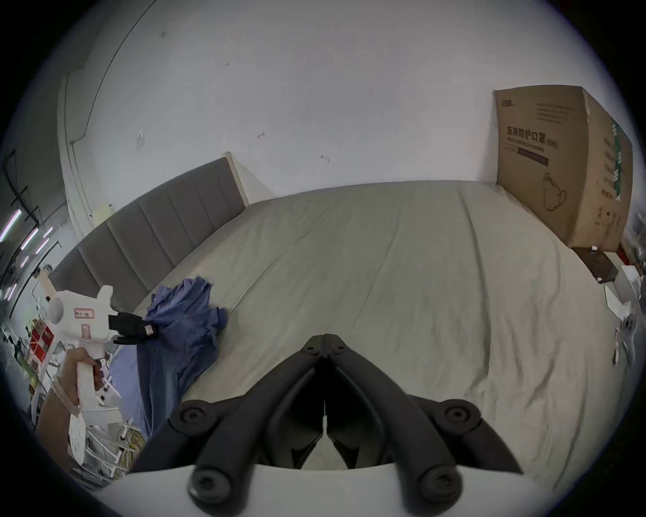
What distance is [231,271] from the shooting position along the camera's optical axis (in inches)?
20.64

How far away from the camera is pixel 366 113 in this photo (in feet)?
2.324

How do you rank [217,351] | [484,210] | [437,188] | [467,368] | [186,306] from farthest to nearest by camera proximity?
[437,188]
[484,210]
[186,306]
[217,351]
[467,368]

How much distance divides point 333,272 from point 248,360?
248 millimetres

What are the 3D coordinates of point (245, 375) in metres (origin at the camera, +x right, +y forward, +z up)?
(-0.125, 0.256, -0.189)

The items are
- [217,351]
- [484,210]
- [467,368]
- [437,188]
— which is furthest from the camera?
[437,188]

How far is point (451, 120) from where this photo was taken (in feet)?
1.962

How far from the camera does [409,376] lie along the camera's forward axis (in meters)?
0.205

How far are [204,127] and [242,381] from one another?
1.408m

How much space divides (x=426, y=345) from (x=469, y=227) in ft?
1.273

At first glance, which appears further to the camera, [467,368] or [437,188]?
[437,188]

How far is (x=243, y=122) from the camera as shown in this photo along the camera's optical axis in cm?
85.7

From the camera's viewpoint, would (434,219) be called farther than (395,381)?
Yes

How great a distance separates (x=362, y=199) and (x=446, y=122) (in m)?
0.581

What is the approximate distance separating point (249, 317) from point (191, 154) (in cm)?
138.3

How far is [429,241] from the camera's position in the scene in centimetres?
42.0

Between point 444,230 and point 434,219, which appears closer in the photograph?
point 444,230

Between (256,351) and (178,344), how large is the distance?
0.204 m

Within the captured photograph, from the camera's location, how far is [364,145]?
80.9 cm

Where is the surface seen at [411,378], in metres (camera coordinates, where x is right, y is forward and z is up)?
(0.117, 0.202, -0.157)

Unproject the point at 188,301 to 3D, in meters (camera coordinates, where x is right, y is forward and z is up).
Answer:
(-0.369, 0.432, -0.117)

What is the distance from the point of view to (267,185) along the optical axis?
1.087m

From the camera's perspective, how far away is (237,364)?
10.84 inches
